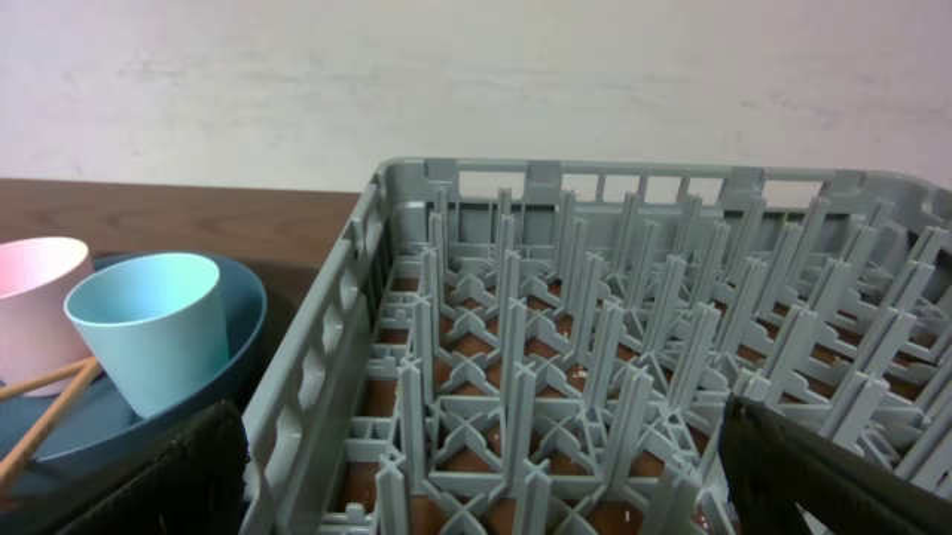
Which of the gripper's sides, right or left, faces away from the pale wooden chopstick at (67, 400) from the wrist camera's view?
right

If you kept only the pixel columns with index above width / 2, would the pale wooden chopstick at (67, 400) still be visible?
no

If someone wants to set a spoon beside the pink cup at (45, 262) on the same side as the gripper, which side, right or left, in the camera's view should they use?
right

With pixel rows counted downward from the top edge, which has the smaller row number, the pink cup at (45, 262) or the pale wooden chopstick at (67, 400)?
the pink cup

